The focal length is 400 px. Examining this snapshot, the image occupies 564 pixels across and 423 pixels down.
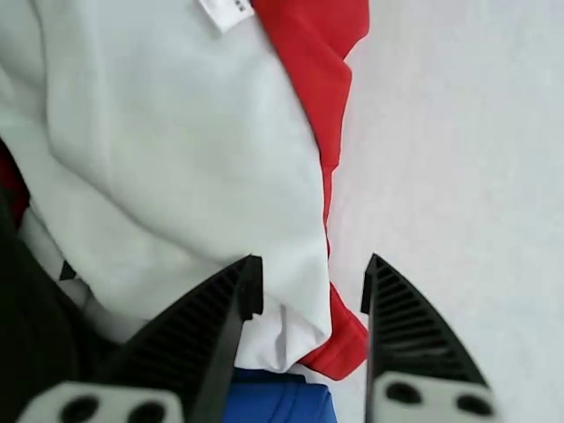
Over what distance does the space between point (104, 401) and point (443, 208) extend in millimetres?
158

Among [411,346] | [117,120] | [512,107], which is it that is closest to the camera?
[411,346]

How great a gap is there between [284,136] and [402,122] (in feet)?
0.222

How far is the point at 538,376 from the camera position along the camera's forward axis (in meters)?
0.202

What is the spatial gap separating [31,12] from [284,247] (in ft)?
0.378

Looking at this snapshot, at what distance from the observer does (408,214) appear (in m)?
0.185

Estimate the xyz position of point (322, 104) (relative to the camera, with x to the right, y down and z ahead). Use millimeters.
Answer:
(14, -37, 137)

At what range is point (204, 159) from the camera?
12.4cm

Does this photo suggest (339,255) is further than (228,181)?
Yes

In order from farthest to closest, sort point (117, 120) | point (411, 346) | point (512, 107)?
point (512, 107) → point (117, 120) → point (411, 346)

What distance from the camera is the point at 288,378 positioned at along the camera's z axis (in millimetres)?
177

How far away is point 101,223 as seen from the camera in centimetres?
13.0

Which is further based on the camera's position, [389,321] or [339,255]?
[339,255]

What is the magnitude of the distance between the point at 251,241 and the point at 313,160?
38mm

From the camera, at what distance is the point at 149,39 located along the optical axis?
5.09 inches

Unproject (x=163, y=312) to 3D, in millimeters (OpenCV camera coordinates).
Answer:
(-30, 25, 100)

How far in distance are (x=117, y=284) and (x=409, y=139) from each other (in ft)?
0.432

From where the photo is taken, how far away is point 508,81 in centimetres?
17.0

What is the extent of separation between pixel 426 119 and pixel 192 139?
104mm

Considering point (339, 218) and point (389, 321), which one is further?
point (339, 218)

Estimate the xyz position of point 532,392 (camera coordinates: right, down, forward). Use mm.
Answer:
(129, 94, 205)

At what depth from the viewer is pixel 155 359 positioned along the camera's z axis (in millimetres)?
86

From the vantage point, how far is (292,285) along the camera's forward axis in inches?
5.53
